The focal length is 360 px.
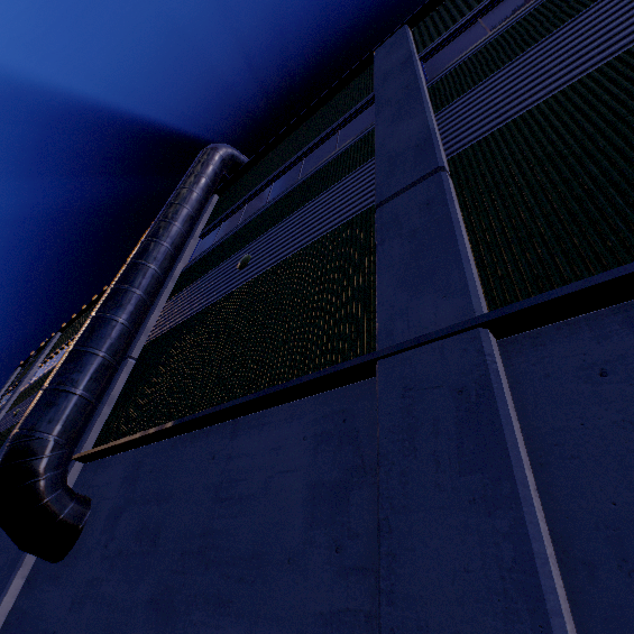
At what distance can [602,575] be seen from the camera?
1.84 metres

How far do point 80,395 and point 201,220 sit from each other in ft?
25.6

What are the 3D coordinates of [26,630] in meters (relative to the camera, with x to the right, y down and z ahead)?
(-4.17, 4.47, 5.00)

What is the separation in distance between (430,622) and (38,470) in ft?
19.8

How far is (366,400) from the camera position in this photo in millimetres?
3413

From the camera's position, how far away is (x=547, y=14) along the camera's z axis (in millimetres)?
5301

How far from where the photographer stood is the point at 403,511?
2407mm

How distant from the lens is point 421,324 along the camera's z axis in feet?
10.6

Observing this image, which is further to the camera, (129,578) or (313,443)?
(129,578)

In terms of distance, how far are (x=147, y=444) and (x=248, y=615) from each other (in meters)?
3.68

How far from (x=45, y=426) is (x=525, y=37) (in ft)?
31.1

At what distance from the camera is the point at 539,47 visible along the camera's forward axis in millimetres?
4932

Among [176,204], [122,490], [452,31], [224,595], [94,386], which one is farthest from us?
[176,204]

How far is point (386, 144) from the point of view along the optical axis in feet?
19.2

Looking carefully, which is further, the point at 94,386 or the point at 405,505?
the point at 94,386

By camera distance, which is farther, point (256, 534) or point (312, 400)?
point (312, 400)

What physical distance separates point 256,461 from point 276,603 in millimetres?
1312

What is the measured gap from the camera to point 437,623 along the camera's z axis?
1964 millimetres

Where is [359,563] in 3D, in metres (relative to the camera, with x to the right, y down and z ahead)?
(0.30, 1.77, 2.60)

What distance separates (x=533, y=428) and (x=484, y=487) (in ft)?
1.80

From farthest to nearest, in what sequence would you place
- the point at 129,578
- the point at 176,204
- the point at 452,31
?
1. the point at 176,204
2. the point at 452,31
3. the point at 129,578

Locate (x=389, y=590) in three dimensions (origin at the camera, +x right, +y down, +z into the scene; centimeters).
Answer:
(43, 165, 219)

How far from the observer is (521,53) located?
515 cm
